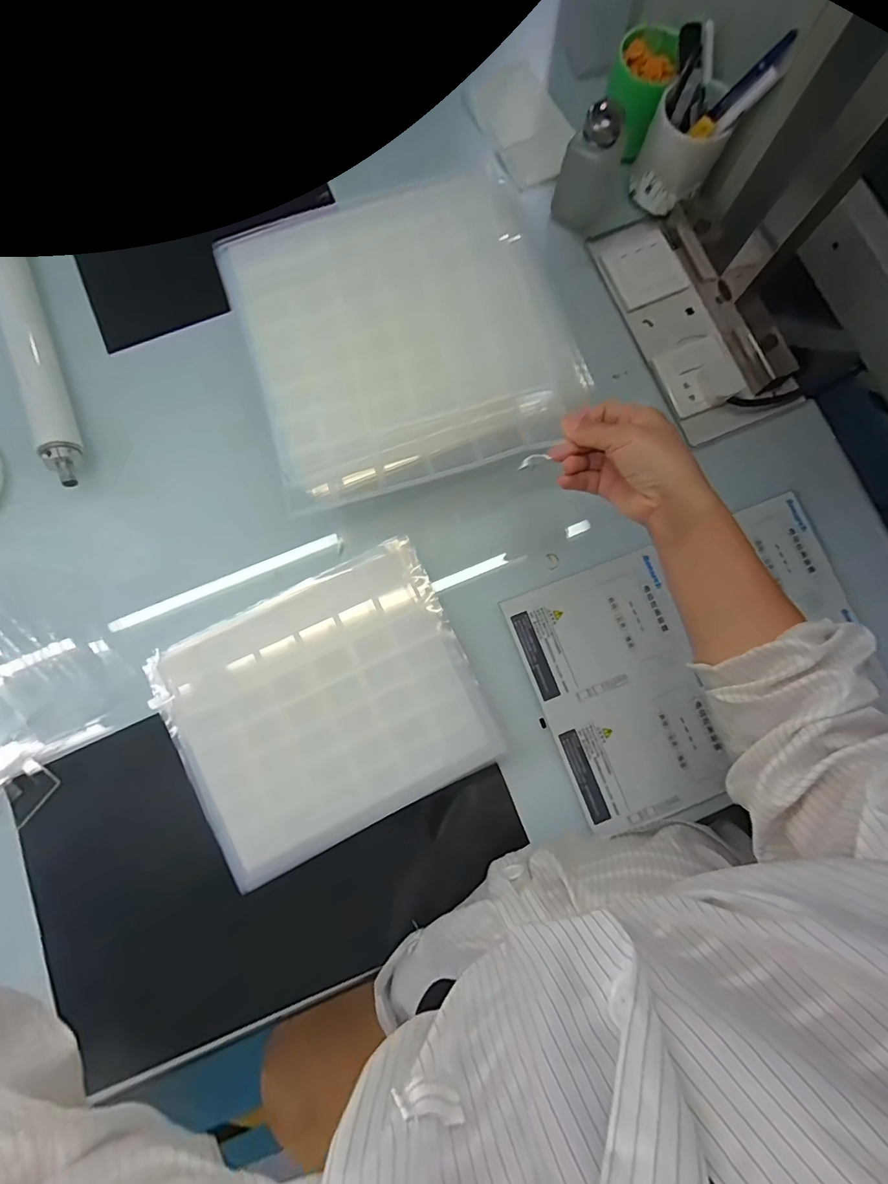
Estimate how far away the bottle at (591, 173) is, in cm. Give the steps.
Edges: (612, 100), (570, 230)
True size ≈ 15.9 cm
Size in the image = √((612 - 570)² + (230 - 100)²) = 137 px
Focal length ≈ 480 px
Distance = focal length × true size / size in the image = 480 × 15.9 / 137 = 55.7 cm
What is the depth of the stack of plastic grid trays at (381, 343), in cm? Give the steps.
Edges: (257, 382), (552, 292)
True size ≈ 28.7 cm
Size in the image = √((552 - 257)² + (382 - 292)²) = 308 px
Distance = focal length × true size / size in the image = 480 × 28.7 / 308 = 44.7 cm
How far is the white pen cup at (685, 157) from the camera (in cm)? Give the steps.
Edges: (666, 93), (654, 216)
True size ≈ 14.6 cm
Size in the image = √((666 - 654)² + (216 - 93)²) = 124 px
Distance = focal length × true size / size in the image = 480 × 14.6 / 124 = 56.5 cm
